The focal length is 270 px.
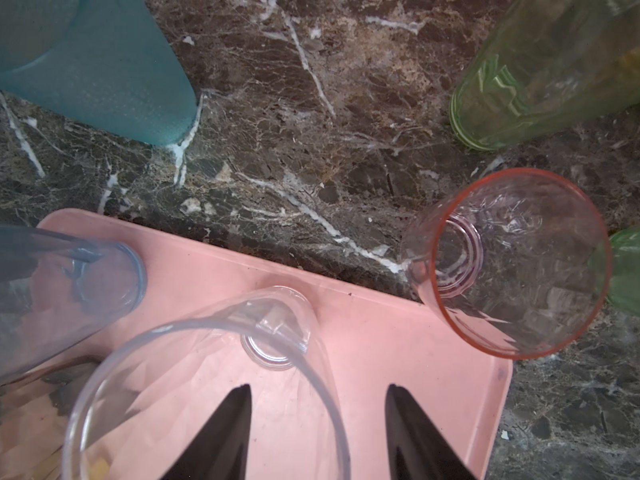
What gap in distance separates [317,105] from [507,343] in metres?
0.20

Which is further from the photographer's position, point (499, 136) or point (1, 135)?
point (1, 135)

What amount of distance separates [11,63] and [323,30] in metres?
0.19

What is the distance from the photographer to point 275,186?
21.8 cm

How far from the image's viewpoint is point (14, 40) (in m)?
0.10

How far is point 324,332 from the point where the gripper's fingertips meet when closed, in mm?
121

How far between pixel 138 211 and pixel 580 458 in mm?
407

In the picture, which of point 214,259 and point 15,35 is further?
point 214,259

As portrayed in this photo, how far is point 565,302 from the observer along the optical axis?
139 mm

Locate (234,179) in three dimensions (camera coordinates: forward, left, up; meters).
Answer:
(0.218, 0.069, 0.045)

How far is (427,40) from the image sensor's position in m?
0.22

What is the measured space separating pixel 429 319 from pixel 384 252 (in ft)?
0.20

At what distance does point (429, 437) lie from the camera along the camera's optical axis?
0.07m

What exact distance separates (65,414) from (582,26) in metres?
0.34

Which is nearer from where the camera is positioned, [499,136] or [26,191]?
[499,136]

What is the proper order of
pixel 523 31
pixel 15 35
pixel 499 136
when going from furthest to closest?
pixel 499 136 > pixel 523 31 > pixel 15 35

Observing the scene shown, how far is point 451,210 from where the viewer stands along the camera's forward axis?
128 millimetres

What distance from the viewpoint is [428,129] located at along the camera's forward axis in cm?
21.8

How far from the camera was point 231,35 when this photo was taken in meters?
0.22

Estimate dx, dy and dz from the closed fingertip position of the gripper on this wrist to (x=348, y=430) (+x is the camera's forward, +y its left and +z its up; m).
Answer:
(0.121, -0.025, -0.091)

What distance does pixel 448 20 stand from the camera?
0.22 metres

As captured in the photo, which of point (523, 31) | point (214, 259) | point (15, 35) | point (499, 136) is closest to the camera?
point (15, 35)

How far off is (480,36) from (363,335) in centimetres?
23.8

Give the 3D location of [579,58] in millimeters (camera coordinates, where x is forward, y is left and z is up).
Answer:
(108, -100, 66)

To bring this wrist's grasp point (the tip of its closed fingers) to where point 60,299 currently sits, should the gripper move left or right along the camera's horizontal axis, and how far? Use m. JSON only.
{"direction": "left", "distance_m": 0.133}

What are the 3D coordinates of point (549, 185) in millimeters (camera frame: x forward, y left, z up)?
(131, -109, 24)

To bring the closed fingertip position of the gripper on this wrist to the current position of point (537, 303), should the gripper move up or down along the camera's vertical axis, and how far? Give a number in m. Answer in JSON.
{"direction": "up", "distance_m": 0.020}
